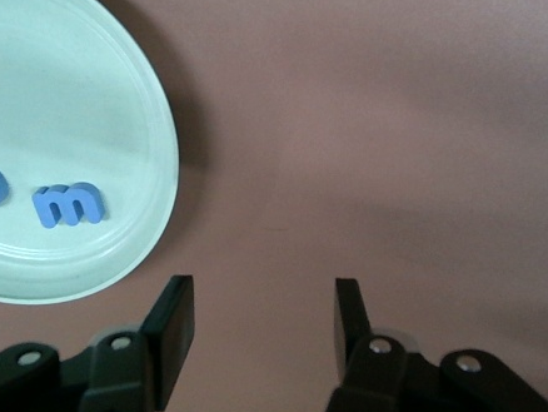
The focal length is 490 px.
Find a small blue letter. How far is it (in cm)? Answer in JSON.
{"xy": [79, 200], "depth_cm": 27.5}
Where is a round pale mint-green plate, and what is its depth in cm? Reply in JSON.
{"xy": [18, 78], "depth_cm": 26.0}
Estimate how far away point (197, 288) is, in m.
0.309
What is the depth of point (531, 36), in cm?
24.9
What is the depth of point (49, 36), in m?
0.251
